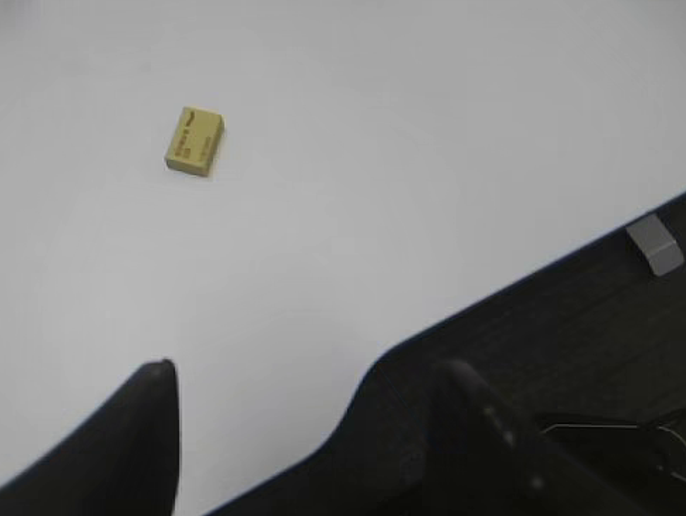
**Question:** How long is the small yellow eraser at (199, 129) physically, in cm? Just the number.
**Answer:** 3.5

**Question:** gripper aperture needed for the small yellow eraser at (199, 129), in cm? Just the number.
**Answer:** 2.2

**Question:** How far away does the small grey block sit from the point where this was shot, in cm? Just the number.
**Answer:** 104.0

